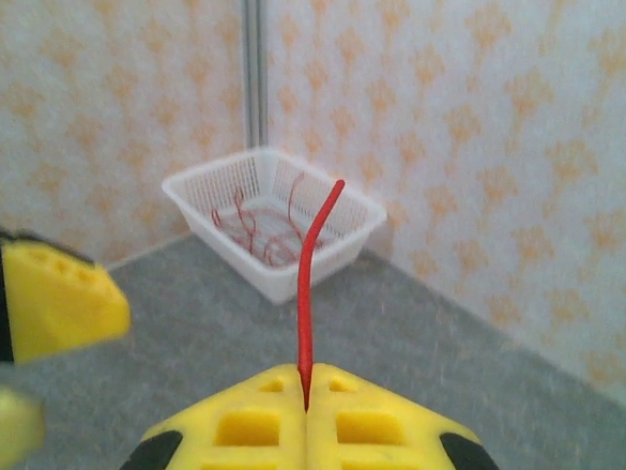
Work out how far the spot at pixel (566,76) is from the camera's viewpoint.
Maybe 460 millimeters.
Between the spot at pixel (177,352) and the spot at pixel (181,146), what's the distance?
About 398 millimeters, straight-line.
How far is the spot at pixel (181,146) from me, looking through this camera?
792 millimeters.
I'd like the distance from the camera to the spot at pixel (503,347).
Somewhere near 621 millimeters.
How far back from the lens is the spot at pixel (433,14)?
About 539 millimeters.
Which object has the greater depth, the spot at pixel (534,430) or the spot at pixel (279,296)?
Farther: the spot at pixel (279,296)
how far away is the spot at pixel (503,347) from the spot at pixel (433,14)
Roughly 479 millimeters in a straight line.
